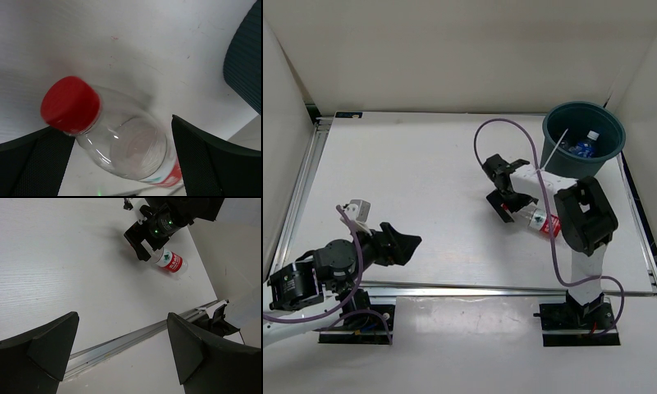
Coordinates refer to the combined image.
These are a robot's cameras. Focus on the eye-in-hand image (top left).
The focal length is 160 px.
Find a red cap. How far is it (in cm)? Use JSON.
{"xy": [70, 103], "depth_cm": 9.0}
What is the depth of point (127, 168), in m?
0.14
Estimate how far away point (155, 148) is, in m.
0.15
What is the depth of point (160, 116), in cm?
20.3
